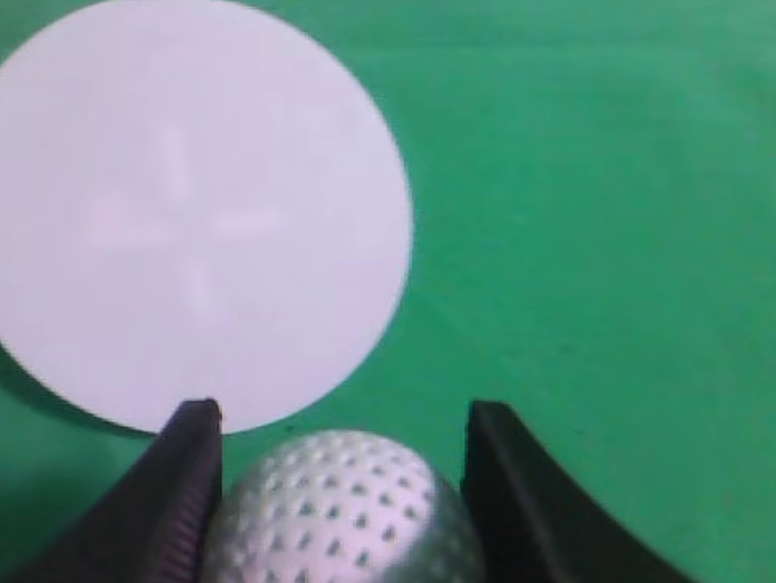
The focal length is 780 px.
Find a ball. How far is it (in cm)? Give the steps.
Pixel: (344, 550)
Edge pixels: (208, 549), (476, 549)
Span in pixels = 476 - 208 = 268 px
Physical span ~ 3.3 cm
Distance from the camera = focal length * physical span / span in pixels = 780 * 3.3 / 268 = 9.6 cm
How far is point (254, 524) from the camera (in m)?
0.094
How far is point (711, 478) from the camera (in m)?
0.232
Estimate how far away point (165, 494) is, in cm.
8.8
